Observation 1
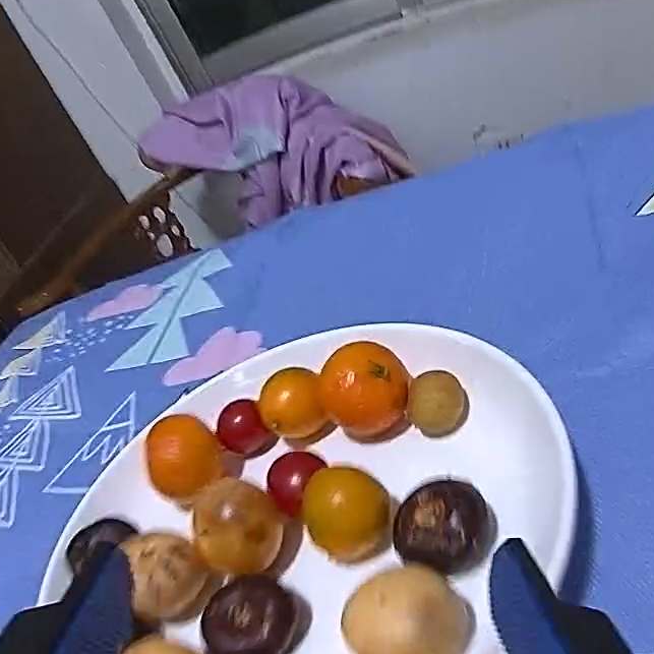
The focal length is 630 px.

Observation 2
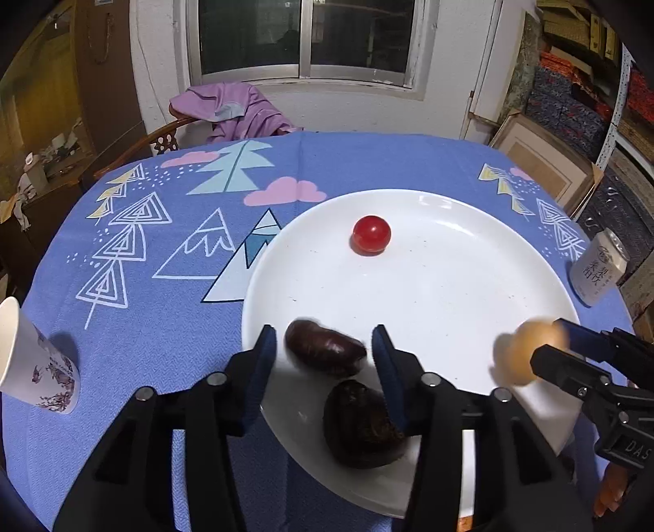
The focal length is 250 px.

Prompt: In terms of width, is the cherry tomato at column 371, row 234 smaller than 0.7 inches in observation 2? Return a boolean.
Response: false

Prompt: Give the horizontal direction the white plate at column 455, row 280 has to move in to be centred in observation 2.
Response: left

